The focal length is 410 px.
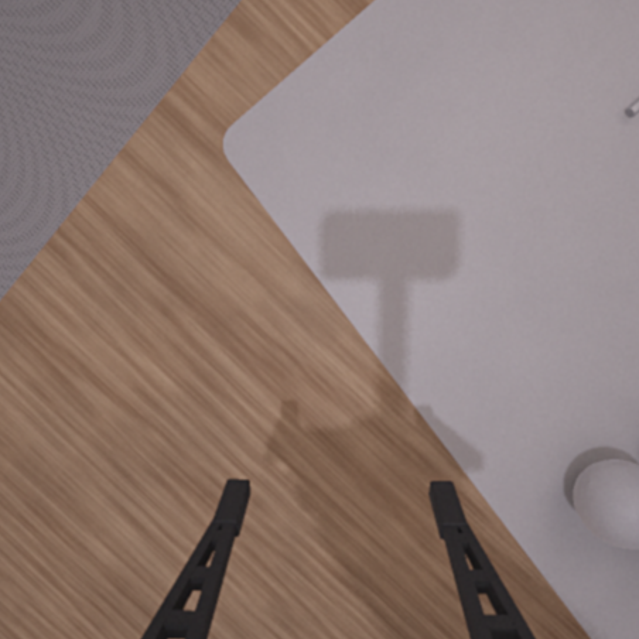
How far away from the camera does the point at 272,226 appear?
0.239 meters

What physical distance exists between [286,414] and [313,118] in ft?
0.552

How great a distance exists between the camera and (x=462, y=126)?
0.732ft

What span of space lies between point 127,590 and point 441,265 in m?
0.283

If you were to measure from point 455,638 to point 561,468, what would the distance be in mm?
124

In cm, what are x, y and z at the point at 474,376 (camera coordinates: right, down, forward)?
(8.8, 3.3, 22.9)

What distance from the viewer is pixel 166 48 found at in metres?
1.117

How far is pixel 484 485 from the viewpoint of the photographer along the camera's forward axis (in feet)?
0.759

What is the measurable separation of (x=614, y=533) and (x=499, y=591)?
12.9cm

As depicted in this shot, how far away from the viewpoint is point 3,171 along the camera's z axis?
118.6cm

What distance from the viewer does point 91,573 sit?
0.265 metres

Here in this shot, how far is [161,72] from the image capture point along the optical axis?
1.121 meters

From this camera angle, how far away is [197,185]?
0.243m

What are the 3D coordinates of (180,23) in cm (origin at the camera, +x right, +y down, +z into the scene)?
(-35.2, -75.1, 110.9)

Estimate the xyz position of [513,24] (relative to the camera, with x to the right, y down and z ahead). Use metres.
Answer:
(0.101, -0.152, 0.218)

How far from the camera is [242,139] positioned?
0.778 ft
